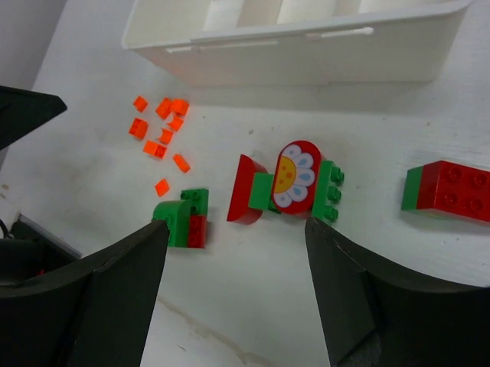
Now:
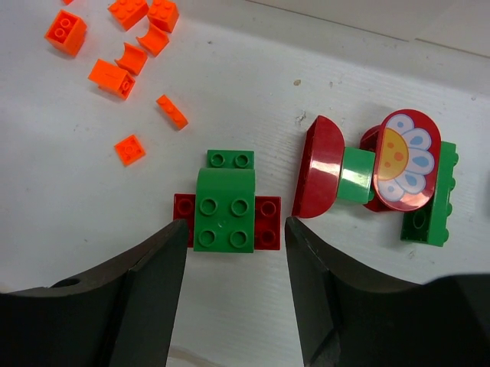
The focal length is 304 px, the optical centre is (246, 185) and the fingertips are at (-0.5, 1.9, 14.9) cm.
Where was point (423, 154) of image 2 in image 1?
[306, 172]
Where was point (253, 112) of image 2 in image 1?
[223, 156]
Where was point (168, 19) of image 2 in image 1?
[179, 110]
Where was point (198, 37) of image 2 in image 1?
[198, 115]
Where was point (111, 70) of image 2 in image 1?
[151, 145]
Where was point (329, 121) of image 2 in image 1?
[247, 158]
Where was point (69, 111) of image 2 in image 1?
[137, 169]
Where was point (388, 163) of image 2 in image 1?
[282, 180]
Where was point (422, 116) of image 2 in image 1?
[308, 144]
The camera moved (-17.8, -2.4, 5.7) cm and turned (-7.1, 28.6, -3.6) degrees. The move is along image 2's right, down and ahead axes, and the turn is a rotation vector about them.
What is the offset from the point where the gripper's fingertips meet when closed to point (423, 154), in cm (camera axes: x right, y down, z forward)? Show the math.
Match in image 1: (306, 172)
Lens distortion: small
With the camera's turn undone = (306, 172) rotated by (7.1, -28.6, 3.6) degrees = (152, 131)
Disparity in x = 152 - 423 = -271 px
Pixels from centre = 152 - 246 = -94 px
Depth = (focal length × move right - pixels from centre × move ahead) / disparity = (304 × (-17.8) - (-94) × 5.7) / (-271) = (-5411.2 - (-535.8)) / (-271) = -4875.4 / (-271) = 18.0 cm
Right of the camera = (x - centre x) × depth / focal length = (423 - 246) × 18.0 / 304 = 10.5 cm
Down from the camera = (y - centre y) × depth / focal length = (154 - 185) × 18.0 / 304 = -1.8 cm
From the fingertips = (right, down, depth) - fingertips = (10.5, -1.8, 18.0) - (-0.5, 1.9, 14.9) = (11.0, -3.7, 3.1) cm
Between the fingers? no
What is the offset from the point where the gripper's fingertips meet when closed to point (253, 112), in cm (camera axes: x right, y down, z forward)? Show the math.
Match in image 1: (223, 156)
Lens distortion: small
With the camera's turn undone = (223, 156) rotated by (7.1, -28.6, 3.6) degrees = (50, 100)
Disparity in x = 50 - 253 = -203 px
Pixels from centre = 50 - 246 = -196 px
Depth = (focal length × move right - pixels from centre × move ahead) / disparity = (304 × (-17.8) - (-196) × 5.7) / (-203) = (-5411.2 - (-1117.2)) / (-203) = -4294 / (-203) = 21.2 cm
Right of the camera = (x - centre x) × depth / focal length = (253 - 246) × 21.2 / 304 = 0.5 cm
Down from the camera = (y - centre y) × depth / focal length = (112 - 185) × 21.2 / 304 = -5.1 cm
From the fingertips = (right, down, depth) - fingertips = (0.5, -5.1, 21.2) - (-0.5, 1.9, 14.9) = (1.0, -7.0, 6.3) cm
Between the fingers? no
